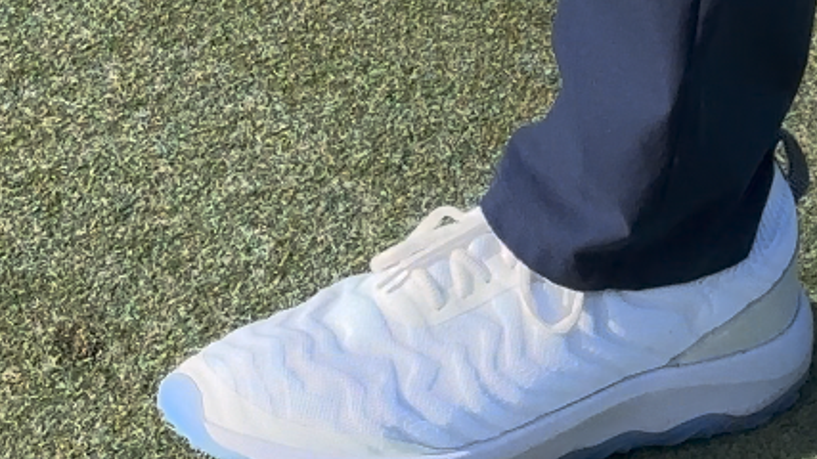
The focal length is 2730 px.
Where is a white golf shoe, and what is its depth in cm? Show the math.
Location: (490, 366)
Opposite edges: (169, 417), (806, 320)
Size in pixels = sqrt((806 - 169)**2 + (417 - 320)**2) = 644 px
Real size ~ 29.0 cm
Distance = focal length * real size / size in pixels = 2730 * 29.0 / 644 = 122.9 cm
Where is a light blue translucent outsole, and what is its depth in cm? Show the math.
Location: (192, 425)
Opposite edges: (198, 448), (794, 402)
Size in pixels = sqrt((794 - 198)**2 + (448 - 402)**2) = 598 px
Real size ~ 27.2 cm
Distance = focal length * real size / size in pixels = 2730 * 27.2 / 598 = 124.2 cm
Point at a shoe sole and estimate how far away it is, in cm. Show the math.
Location: (530, 444)
Opposite edges: (192, 444), (800, 387)
Size in pixels = sqrt((800 - 192)**2 + (444 - 387)**2) = 611 px
Real size ~ 27.8 cm
Distance = focal length * real size / size in pixels = 2730 * 27.8 / 611 = 124.2 cm
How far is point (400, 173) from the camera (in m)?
1.389
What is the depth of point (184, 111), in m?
1.410
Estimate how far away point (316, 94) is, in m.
1.422
